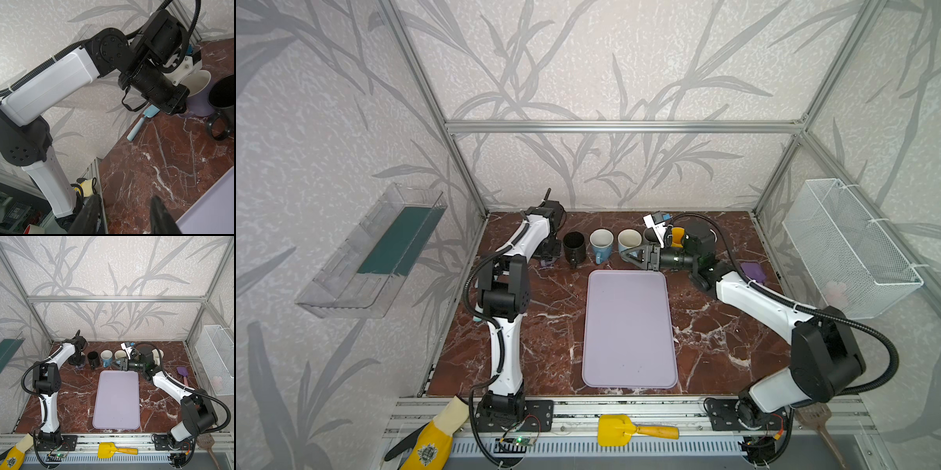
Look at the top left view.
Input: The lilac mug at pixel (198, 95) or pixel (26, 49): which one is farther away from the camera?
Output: pixel (26, 49)
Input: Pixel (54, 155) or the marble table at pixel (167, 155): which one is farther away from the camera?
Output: the marble table at pixel (167, 155)
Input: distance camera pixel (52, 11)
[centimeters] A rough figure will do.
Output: about 54 cm
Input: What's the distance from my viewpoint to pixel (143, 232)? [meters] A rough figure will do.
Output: about 0.36 m
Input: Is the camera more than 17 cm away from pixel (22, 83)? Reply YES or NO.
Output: YES
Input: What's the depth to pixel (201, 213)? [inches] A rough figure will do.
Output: about 11 in
